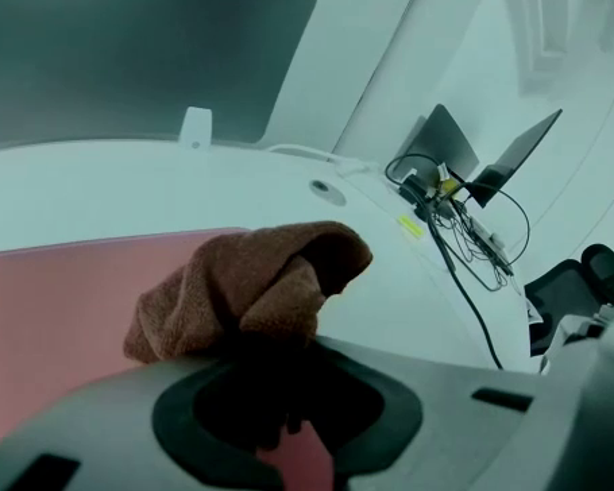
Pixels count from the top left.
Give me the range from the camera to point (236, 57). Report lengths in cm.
Approx. 18.2 cm
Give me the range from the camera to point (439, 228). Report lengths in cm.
Approx. 47.3 cm
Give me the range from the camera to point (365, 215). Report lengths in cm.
Approx. 32.5 cm
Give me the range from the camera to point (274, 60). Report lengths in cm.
Approx. 20.5 cm
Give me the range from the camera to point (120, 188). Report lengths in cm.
Approx. 14.6 cm
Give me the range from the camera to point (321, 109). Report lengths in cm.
Approx. 57.3 cm
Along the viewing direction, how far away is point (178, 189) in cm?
Approx. 18.1 cm
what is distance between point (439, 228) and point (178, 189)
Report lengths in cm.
Approx. 54.8 cm
